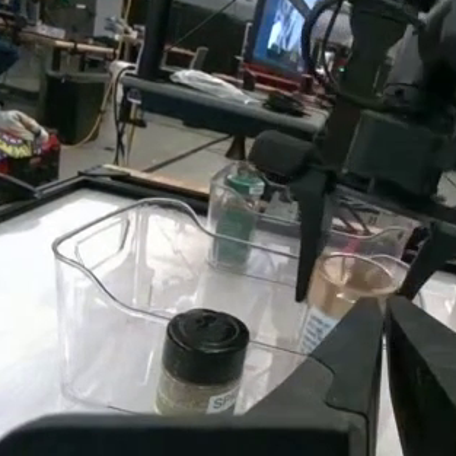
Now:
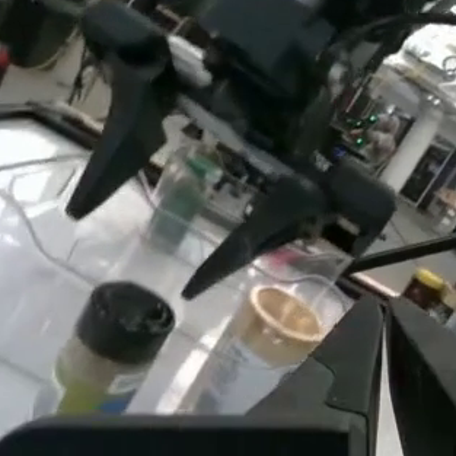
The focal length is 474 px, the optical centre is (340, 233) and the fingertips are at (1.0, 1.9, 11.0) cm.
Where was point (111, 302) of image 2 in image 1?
[186, 331]
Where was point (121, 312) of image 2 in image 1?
[198, 338]
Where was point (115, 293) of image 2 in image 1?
[188, 322]
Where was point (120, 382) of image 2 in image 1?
[215, 402]
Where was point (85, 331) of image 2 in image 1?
[170, 363]
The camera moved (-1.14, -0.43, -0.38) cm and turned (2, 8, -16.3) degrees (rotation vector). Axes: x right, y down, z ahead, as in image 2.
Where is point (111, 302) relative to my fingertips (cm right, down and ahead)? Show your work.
Same point in image 1: (186, 331)
Lens distortion: small
With the camera's turn undone = (186, 331) rotated by (-2, -8, 16.3) degrees = (83, 294)
Parallax in x = 83 - 111 = -28 px
Pixels from centre = 83 - 340 = -257 px
Depth = (focal length × move right - pixels from centre × move ahead) / parallax = (474 × (-1.14) - (-257) × (-0.38)) / (-28) = (-540.36 - 97.66) / (-28) = -638.02 / (-28) = 22.8 cm
Right of the camera = (x - centre x) × depth / focal length = (111 - 340) × 22.8 / 474 = -11.0 cm
Down from the camera = (y - centre y) × depth / focal length = (302 - 233) × 22.8 / 474 = 3.3 cm
Offset = (right, down, depth) - fingertips = (-11.0, 3.3, 22.8) - (1.0, 1.9, 11.0) = (-12.0, 1.4, 11.8) cm
Between the fingers? no
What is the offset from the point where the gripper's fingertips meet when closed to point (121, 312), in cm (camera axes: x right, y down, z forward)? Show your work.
Same point in image 1: (198, 338)
Lens distortion: small
With the camera's turn undone = (198, 338) rotated by (-2, -8, 16.3) degrees = (93, 305)
Parallax in x = 93 - 121 = -28 px
Pixels from centre = 93 - 340 = -247 px
Depth = (focal length × move right - pixels from centre × move ahead) / parallax = (474 × (-1.14) - (-247) × (-0.38)) / (-28) = (-540.36 - 93.86) / (-28) = -634.22 / (-28) = 22.7 cm
Right of the camera = (x - centre x) × depth / focal length = (121 - 340) × 22.7 / 474 = -10.5 cm
Down from the camera = (y - centre y) × depth / focal length = (312 - 233) × 22.7 / 474 = 3.8 cm
Offset = (right, down, depth) - fingertips = (-10.5, 3.8, 22.7) - (1.0, 1.9, 11.0) = (-11.5, 1.9, 11.7) cm
Between the fingers? no
